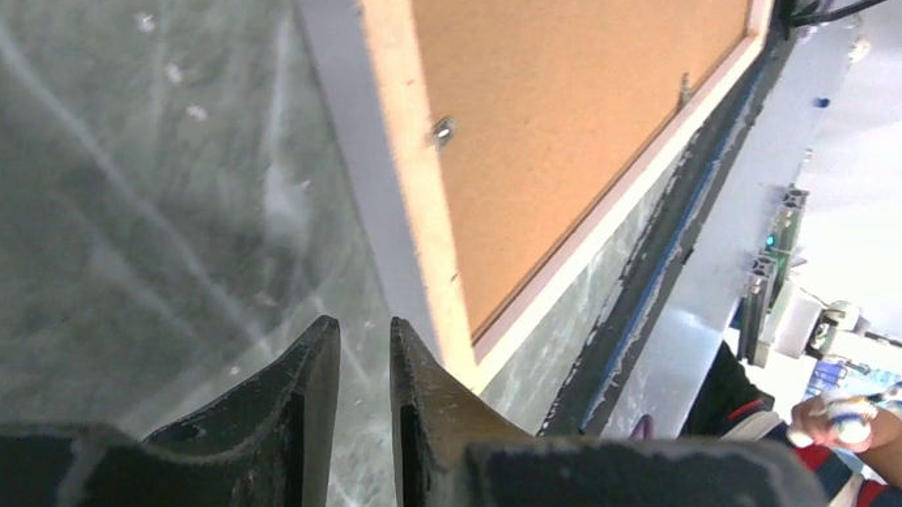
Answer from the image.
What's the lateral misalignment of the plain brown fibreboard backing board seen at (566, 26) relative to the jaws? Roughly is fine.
right by 7 cm
